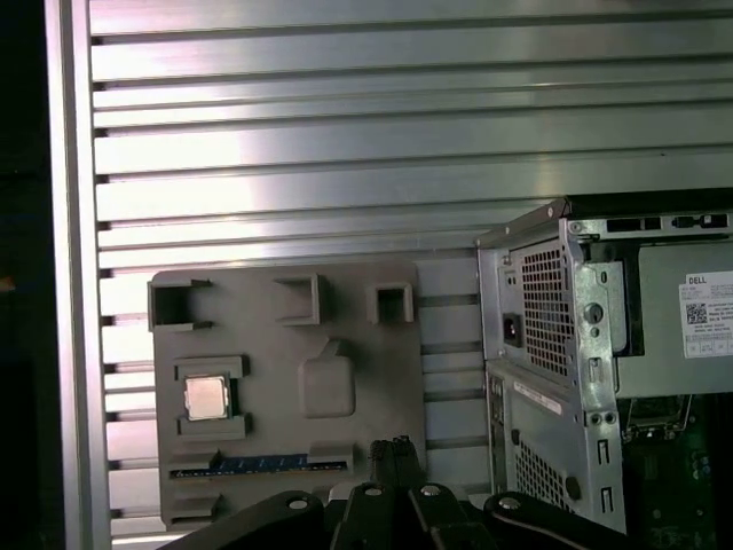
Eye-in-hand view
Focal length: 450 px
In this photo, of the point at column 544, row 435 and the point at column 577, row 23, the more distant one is the point at column 577, row 23.
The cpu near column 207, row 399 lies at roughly 14.1 in from the camera.
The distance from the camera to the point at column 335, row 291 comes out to 14.8 in.
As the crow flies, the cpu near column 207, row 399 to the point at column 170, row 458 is 2.4 in.
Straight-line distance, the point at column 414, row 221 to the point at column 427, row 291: 2.4 in.
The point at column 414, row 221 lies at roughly 15.2 in from the camera.
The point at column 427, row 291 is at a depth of 15.1 in.
